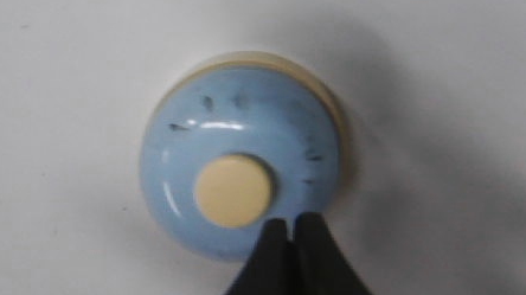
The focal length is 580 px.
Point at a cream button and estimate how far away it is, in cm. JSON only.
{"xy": [232, 191], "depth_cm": 14.8}
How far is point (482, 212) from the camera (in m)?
0.19
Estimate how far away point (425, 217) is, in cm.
19.3
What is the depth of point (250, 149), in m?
0.15
